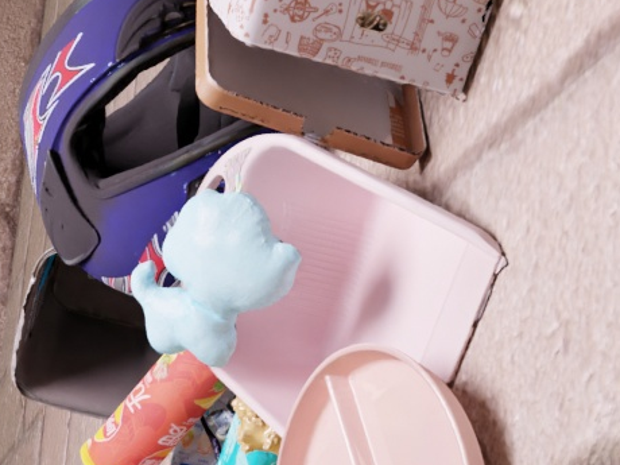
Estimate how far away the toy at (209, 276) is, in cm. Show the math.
Edges: (266, 213), (152, 346)
True size ≈ 13.2 cm
Size in pixels = √((266 − 152)² + (346 − 213)²) = 175 px
Focal length ≈ 1240 px
Distance = focal length × true size / size in pixels = 1240 × 13.2 / 175 = 93.5 cm
